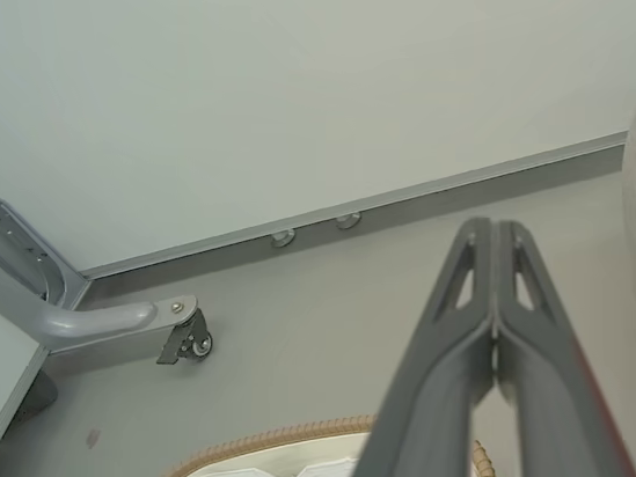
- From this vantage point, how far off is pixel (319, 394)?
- 27.4 in
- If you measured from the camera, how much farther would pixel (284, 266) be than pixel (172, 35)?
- 8.7 in
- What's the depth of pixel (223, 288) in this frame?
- 36.3 in
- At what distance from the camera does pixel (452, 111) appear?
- 26.7 in
